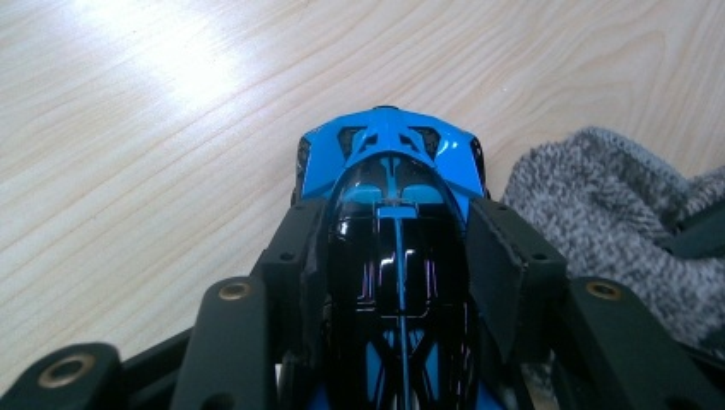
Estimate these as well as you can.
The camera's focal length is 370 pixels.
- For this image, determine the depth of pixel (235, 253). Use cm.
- 13.8 cm
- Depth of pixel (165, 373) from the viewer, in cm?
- 6.4 cm
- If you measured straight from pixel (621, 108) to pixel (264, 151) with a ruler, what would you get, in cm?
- 17.5 cm
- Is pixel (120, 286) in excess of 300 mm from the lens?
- no
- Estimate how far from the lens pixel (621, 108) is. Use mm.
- 182 mm
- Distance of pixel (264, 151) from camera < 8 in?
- yes
